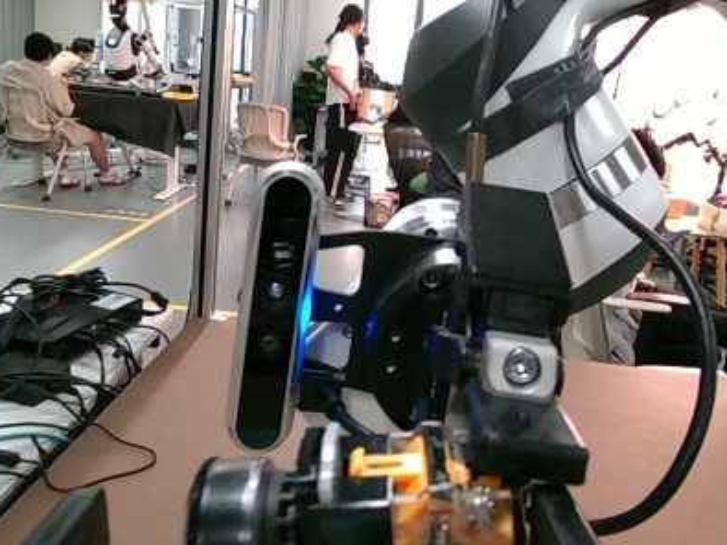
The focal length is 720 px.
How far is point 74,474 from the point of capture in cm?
90.6

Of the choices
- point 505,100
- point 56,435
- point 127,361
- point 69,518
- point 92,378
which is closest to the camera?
point 69,518

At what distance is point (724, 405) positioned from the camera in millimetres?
1308

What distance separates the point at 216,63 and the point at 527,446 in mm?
1267

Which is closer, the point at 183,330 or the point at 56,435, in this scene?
the point at 56,435

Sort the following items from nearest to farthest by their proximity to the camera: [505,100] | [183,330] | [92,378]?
[505,100] → [92,378] → [183,330]

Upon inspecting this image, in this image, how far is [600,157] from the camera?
38.3 cm

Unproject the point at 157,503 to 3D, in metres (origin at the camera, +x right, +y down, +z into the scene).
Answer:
(-0.246, 0.274, 0.868)

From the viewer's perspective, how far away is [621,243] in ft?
1.240

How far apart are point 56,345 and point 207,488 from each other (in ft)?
3.587

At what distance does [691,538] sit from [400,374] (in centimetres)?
78.4

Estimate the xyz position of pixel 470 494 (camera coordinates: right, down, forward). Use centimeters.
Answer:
(2.3, 4.8, 15.7)

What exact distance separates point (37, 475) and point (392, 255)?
76.8cm

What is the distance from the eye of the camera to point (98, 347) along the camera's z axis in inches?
48.09

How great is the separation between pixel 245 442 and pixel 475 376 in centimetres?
12.4

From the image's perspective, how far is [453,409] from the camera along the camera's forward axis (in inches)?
8.21

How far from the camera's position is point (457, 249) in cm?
25.8

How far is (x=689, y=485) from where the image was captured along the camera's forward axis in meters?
1.026

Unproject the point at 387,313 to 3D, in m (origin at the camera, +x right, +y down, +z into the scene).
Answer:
(0.010, 0.016, 0.290)

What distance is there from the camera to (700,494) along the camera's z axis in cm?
100.7

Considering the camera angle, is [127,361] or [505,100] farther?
[127,361]

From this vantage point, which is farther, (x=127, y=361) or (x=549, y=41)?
(x=127, y=361)

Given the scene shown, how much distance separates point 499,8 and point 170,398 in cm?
91.0
